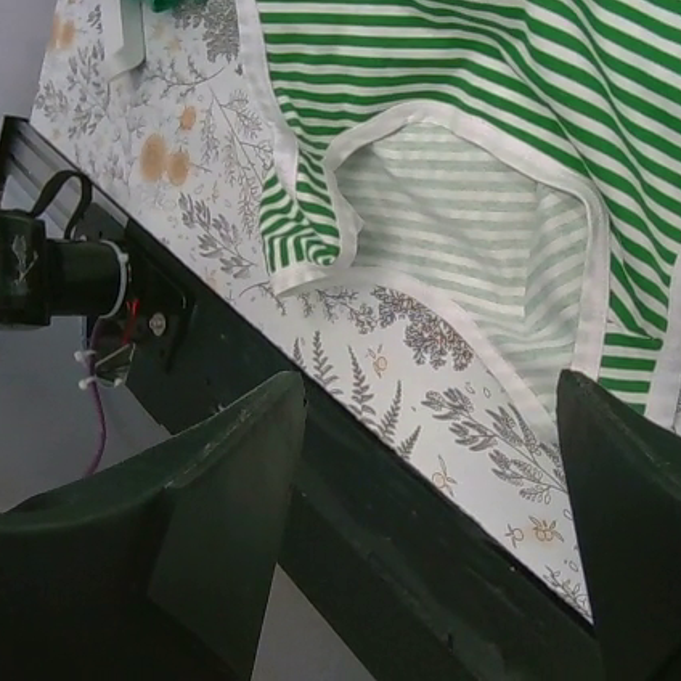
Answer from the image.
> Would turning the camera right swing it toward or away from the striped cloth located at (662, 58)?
toward
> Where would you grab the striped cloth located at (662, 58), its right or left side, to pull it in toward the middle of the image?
left
